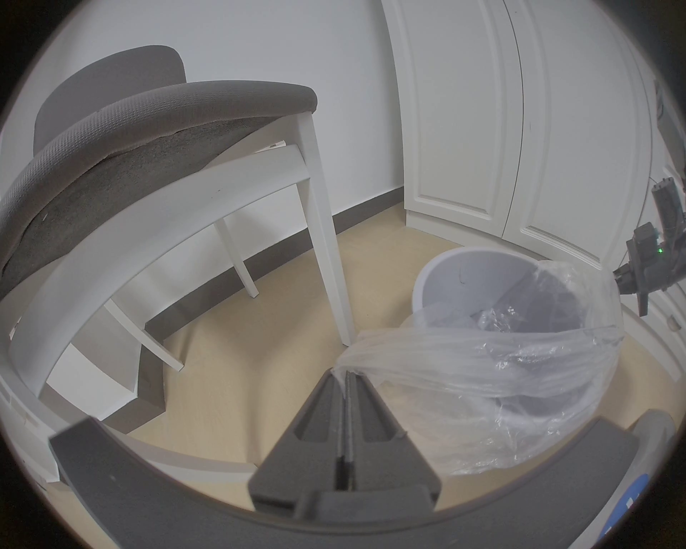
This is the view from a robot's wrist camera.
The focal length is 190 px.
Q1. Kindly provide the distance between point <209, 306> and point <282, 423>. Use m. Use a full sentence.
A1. Point <209, 306> and point <282, 423> are 0.476 m apart.

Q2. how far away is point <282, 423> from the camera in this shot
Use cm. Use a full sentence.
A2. Point <282, 423> lies at roughly 28.8 cm from the camera.

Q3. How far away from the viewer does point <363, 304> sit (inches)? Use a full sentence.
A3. Relative to the camera, point <363, 304> sits at a depth of 19.5 in.

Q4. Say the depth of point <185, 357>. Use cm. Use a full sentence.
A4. The distance from the camera to point <185, 357> is 41.7 cm.

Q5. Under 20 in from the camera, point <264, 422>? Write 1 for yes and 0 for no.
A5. 1

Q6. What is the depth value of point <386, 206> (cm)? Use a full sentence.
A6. The z-distance from the camera to point <386, 206> is 97.4 cm.

